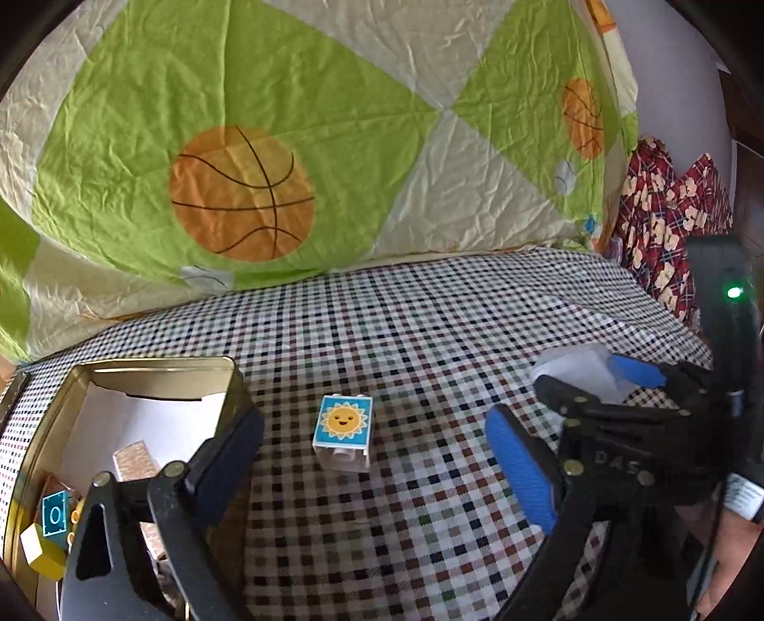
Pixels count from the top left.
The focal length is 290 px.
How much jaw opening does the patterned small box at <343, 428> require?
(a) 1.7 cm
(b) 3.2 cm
b
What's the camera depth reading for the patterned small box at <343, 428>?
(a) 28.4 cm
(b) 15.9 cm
b
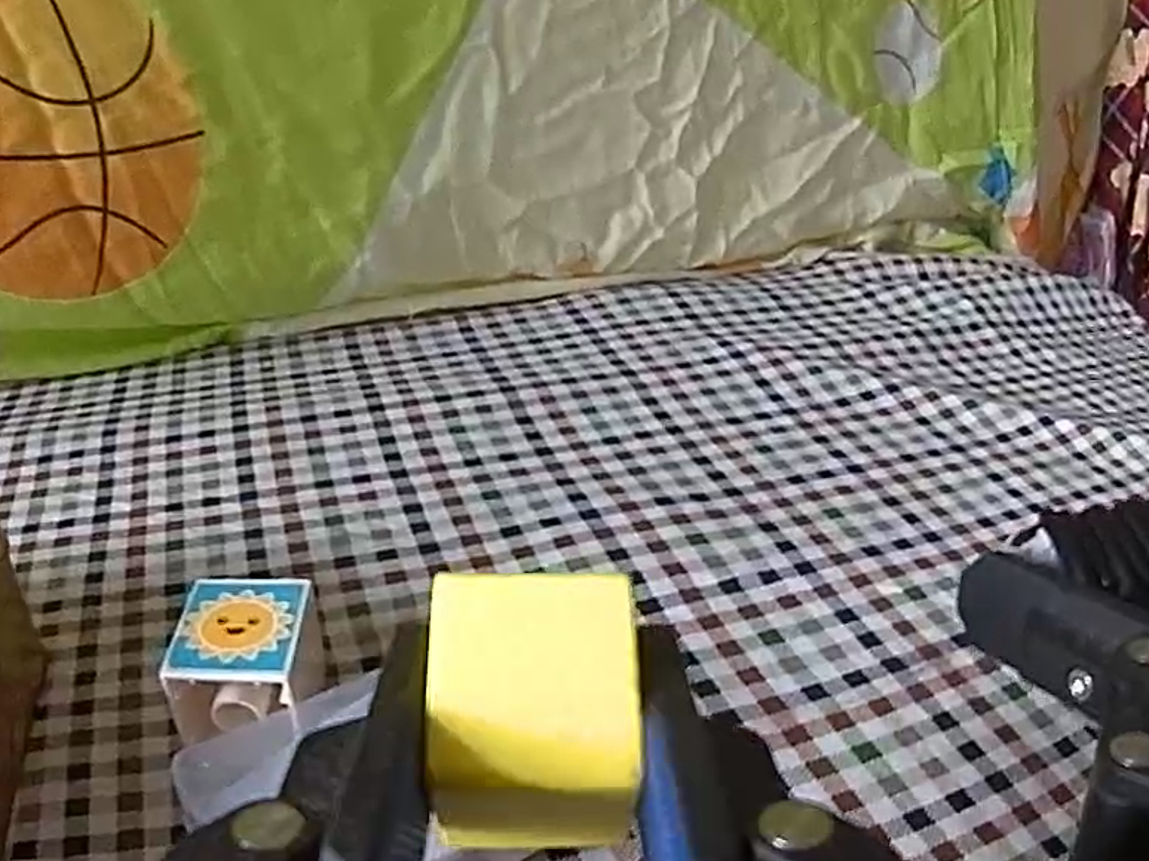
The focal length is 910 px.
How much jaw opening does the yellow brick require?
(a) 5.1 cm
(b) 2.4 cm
b
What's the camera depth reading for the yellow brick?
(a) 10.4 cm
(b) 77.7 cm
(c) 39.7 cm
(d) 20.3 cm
a
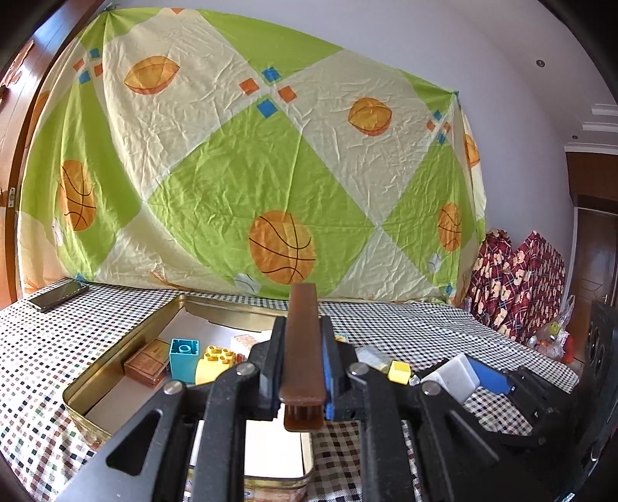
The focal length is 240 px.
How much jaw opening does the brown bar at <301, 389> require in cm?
1.6 cm
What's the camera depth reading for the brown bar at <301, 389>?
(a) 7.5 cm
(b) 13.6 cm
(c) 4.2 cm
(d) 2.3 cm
a
